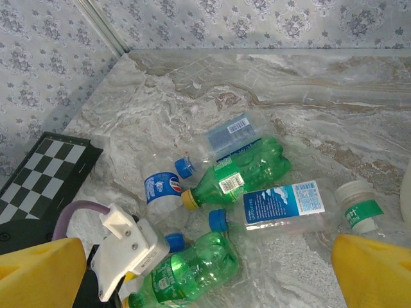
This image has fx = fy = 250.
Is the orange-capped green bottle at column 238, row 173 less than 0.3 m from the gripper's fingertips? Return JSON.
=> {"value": true}
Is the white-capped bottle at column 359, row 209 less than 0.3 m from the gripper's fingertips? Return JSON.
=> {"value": true}
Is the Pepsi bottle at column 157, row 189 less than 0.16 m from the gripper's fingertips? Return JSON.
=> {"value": false}
